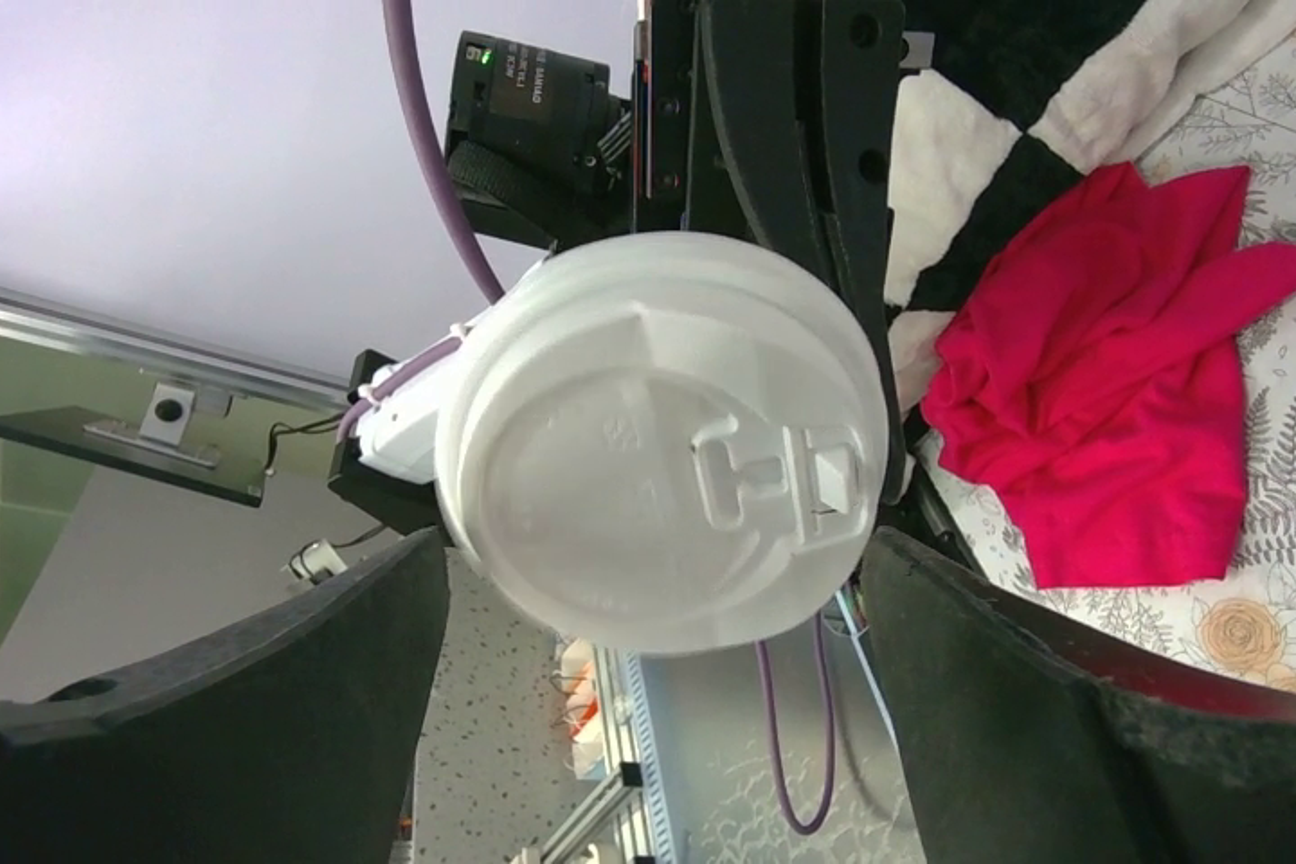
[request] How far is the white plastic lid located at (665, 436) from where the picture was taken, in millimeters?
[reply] 131
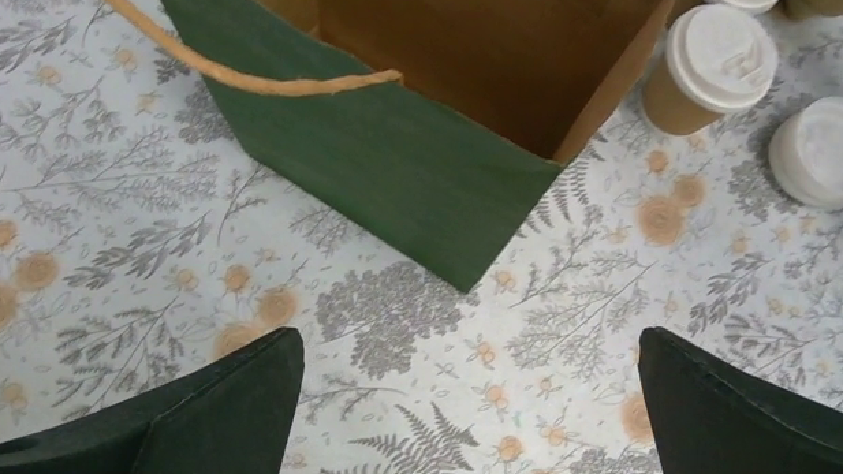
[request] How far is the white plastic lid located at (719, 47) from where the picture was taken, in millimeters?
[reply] 451
